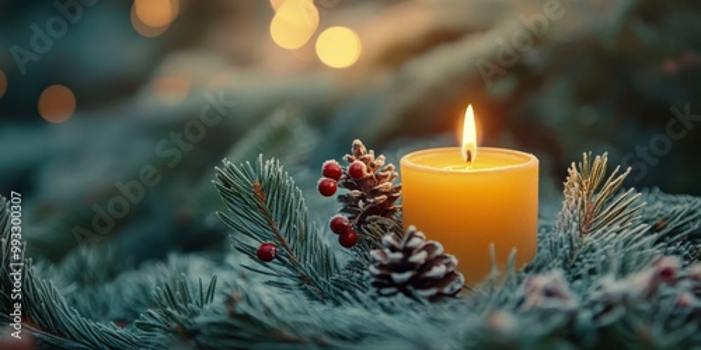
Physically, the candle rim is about 7.2 cm in length.
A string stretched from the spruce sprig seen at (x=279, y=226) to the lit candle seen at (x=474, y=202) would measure 10.3 cm.
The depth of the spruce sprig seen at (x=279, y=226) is 64.3 cm.
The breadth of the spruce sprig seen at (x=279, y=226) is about 4.0 cm.
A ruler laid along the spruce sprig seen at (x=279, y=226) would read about 9.3 cm.
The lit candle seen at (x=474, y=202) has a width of 8.0 cm.
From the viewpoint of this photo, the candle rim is 69.1 cm away.
